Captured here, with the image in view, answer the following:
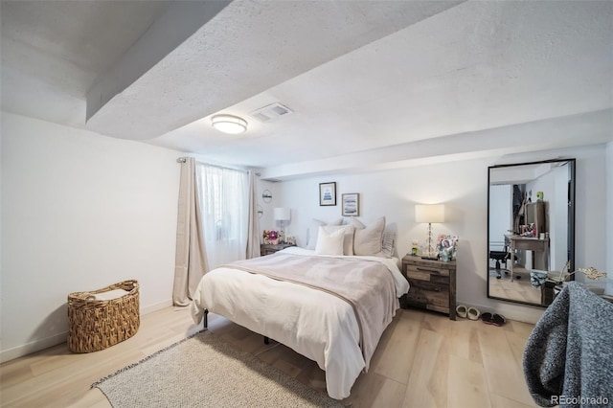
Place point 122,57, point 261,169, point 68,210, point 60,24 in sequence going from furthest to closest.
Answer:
1. point 261,169
2. point 68,210
3. point 122,57
4. point 60,24

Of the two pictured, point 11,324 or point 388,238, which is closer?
point 11,324

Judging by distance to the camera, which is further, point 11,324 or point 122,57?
point 11,324

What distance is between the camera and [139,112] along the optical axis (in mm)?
1516

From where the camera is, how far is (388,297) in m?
2.19

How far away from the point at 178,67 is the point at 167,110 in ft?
1.87

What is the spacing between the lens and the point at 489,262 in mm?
2723

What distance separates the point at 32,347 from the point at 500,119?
4.93 metres

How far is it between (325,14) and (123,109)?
1494 millimetres

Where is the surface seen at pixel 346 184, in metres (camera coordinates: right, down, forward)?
(0.71, -0.35, 3.87)

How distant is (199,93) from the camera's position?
50.6 inches

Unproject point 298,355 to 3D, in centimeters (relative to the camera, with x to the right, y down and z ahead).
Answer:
(-8, 142, 202)

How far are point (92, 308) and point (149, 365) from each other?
83 centimetres

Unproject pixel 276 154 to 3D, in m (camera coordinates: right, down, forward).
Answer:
(-0.47, -0.76, 3.32)

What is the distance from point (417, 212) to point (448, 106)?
4.92 ft

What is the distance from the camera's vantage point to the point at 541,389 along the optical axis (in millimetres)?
667

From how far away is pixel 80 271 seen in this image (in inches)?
92.4

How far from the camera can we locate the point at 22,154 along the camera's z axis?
203 cm

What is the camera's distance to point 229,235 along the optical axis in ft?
12.8

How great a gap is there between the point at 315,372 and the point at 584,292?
5.97ft

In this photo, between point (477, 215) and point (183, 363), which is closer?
point (183, 363)

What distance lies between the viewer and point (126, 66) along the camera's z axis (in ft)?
4.06

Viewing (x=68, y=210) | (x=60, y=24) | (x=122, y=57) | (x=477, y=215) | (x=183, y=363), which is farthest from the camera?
(x=477, y=215)
